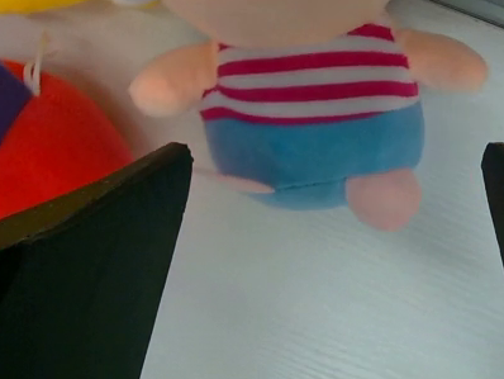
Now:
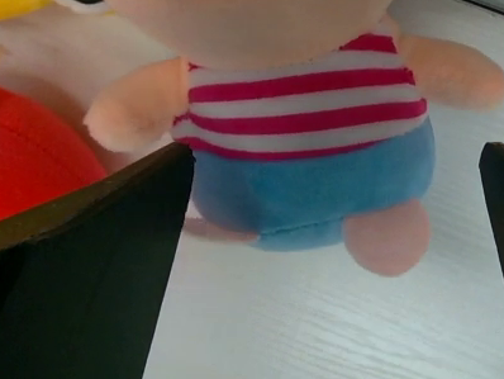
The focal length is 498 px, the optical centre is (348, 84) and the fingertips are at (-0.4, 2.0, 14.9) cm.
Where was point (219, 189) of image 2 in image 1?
[240, 149]
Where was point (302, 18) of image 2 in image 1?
[318, 4]
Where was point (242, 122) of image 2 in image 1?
[263, 91]
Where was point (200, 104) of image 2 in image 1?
[228, 77]
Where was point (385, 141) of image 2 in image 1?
[383, 113]
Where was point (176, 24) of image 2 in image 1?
[213, 7]
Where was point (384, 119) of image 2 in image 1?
[382, 94]
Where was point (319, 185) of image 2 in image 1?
[326, 148]
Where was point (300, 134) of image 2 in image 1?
[311, 103]
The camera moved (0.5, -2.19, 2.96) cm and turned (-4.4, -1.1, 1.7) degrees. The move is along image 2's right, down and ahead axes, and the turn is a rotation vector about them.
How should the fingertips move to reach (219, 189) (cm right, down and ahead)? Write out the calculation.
Same point in image 1: (240, 149)
Lens distortion: small
Corrected for the turn = (240, 149) rotated by (4.4, 1.1, -1.7) degrees = (252, 113)
Shift in y = 113 - 189 = -76 px
Pixels from centre = 113 - 84 = 29 px
Depth = (focal length × move down - pixels from centre × move ahead) / shift = (498 × (-2.19) - 29 × 2.96) / (-76) = (-1090.62 - 85.84) / (-76) = -1176.46 / (-76) = 15.5 cm
Right of the camera = (x - centre x) × depth / focal length = (219 - 348) × 15.5 / 498 = -4.0 cm
Down from the camera = (y - centre y) × depth / focal length = (189 - 84) × 15.5 / 498 = 3.3 cm
From the fingertips = (right, down, depth) - fingertips = (-4.0, 3.3, 15.5) - (-0.4, 2.0, 14.9) = (-3.6, 1.3, 0.6) cm
Would the fingertips close on that exact spot? maybe
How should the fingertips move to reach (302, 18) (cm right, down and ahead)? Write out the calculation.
Same point in image 1: (318, 4)
Lens distortion: small
Corrected for the turn = (318, 4) rotated by (4.4, 1.1, -1.7) degrees = (324, -35)
Shift in y = -35 - 18 = -53 px
Pixels from centre = -35 - 84 = -119 px
Depth = (focal length × move down - pixels from centre × move ahead) / shift = (498 × (-2.19) - (-119) × 2.96) / (-53) = (-1090.62 - (-352.24)) / (-53) = -738.38 / (-53) = 13.9 cm
Right of the camera = (x - centre x) × depth / focal length = (302 - 348) × 13.9 / 498 = -1.3 cm
Down from the camera = (y - centre y) × depth / focal length = (18 - 84) × 13.9 / 498 = -1.8 cm
From the fingertips = (right, down, depth) - fingertips = (-1.3, -1.8, 13.9) - (-0.4, 2.0, 14.9) = (-0.9, -3.8, -1.0) cm
Would the fingertips close on that exact spot? no
